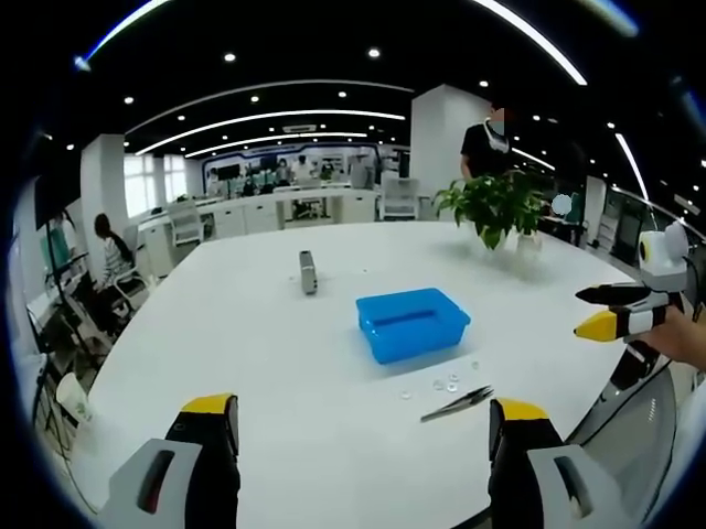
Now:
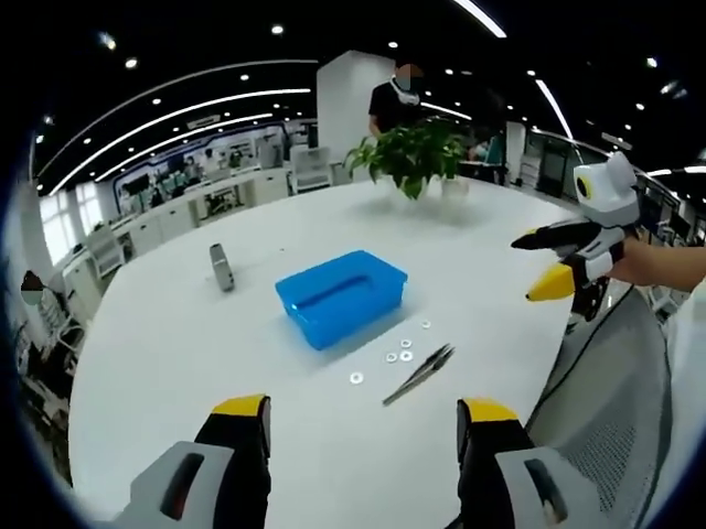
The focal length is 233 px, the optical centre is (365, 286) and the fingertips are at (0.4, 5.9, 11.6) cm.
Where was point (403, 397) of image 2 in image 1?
[440, 419]
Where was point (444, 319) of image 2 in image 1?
[494, 363]
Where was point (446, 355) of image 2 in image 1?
[485, 394]
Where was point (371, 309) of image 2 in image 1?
[432, 341]
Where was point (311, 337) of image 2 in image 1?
[377, 352]
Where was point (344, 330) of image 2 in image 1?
[406, 353]
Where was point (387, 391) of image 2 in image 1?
[428, 411]
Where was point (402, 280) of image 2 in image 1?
[465, 322]
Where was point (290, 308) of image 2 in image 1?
[365, 323]
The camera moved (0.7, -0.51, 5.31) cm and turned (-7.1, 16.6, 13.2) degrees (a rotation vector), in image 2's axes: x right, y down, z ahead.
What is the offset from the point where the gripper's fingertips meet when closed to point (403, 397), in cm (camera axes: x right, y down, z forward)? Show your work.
Match in image 1: (440, 419)
Lens distortion: too large to triangulate
Depth by eye ≈ 23.6 cm
Right of the camera ≈ 4.3 cm
Down from the camera ≈ 12.4 cm
Offset = (right, down, depth) − fingertips = (4.3, 12.4, 23.6) − (0.4, 5.9, 11.6) = (3.9, 6.5, 12.0) cm
Would the fingertips close on that exact spot? no
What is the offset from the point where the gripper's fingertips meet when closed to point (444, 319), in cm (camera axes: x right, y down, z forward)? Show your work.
Match in image 1: (494, 363)
Lens distortion: too large to triangulate
Depth by eye ≈ 33.6 cm
Right of the camera ≈ 11.9 cm
Down from the camera ≈ 5.0 cm
Offset = (right, down, depth) − fingertips = (11.9, 5.0, 33.6) − (0.4, 5.9, 11.6) = (11.5, -0.9, 22.0) cm
Would the fingertips close on that exact spot? no
